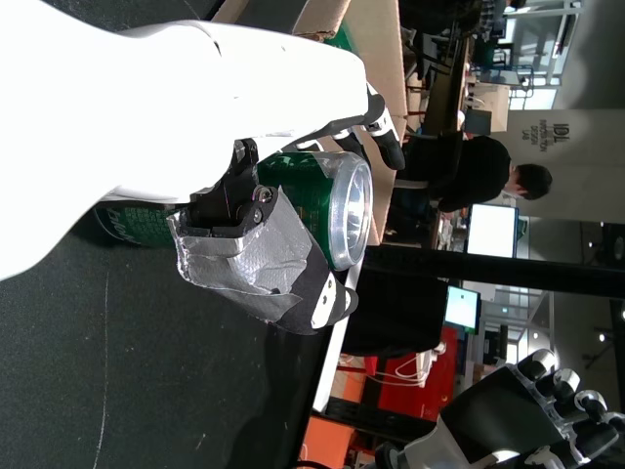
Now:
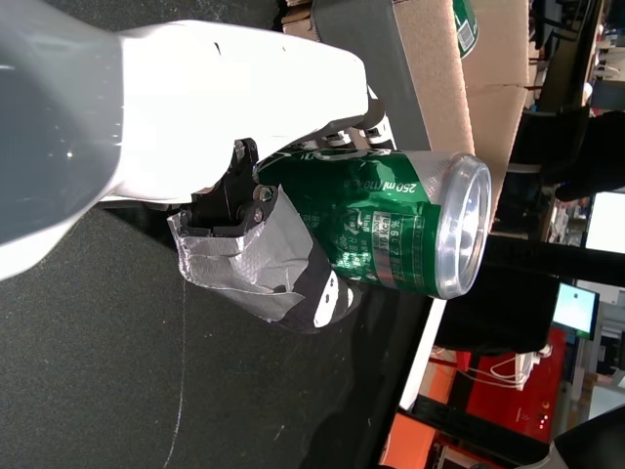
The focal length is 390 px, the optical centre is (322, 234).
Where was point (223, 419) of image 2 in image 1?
[145, 432]
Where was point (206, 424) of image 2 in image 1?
[129, 438]
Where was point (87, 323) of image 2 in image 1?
[9, 343]
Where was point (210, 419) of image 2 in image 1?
[133, 432]
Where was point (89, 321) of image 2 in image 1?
[11, 341]
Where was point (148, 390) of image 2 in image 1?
[71, 407]
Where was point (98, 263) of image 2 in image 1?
[20, 283]
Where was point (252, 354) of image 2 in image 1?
[172, 365]
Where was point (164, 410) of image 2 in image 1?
[87, 426]
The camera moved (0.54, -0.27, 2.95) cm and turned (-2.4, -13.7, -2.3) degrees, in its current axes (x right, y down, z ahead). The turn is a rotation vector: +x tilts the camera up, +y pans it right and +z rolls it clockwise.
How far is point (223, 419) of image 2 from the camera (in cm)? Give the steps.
Same point in image 1: (145, 432)
Lens distortion: small
Without the rotation = (145, 432) rotated by (2.4, 13.7, 2.3) degrees = (244, 393)
Disparity in y = 393 - 419 = -26 px
Pixels from centre = 393 - 234 = 159 px
Depth = (focal length * move down - pixels from centre * move ahead) / disparity = (390 * (-0.27) - 159 * 2.95) / (-26) = (-105.3 - 469.05) / (-26) = -574.35 / (-26) = 22.1 cm
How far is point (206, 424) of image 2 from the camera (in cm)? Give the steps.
Same point in image 1: (129, 438)
Lens distortion: small
Without the rotation = (129, 438) rotated by (2.4, 13.7, 2.3) degrees = (230, 397)
Disparity in y = 397 - 424 = -27 px
Pixels from centre = 397 - 234 = 163 px
Depth = (focal length * move down - pixels from centre * move ahead) / disparity = (390 * (-0.27) - 163 * 2.95) / (-27) = (-105.3 - 480.85) / (-27) = -586.15 / (-27) = 21.7 cm
